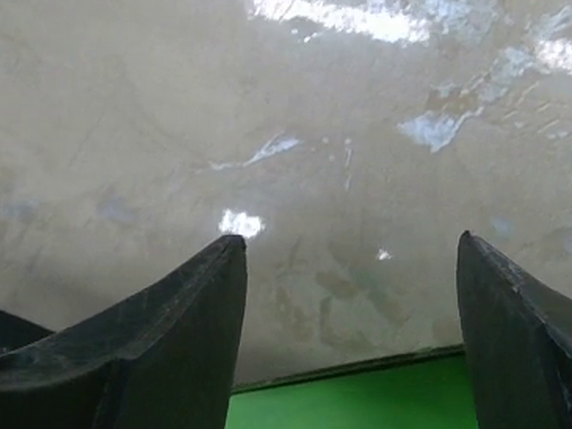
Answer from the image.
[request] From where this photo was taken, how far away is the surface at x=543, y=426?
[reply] 8.0 centimetres.
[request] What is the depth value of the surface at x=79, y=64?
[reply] 31.3 centimetres.
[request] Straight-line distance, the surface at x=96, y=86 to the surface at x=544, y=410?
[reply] 27.8 centimetres.
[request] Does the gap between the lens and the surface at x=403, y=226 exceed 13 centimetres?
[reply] Yes.
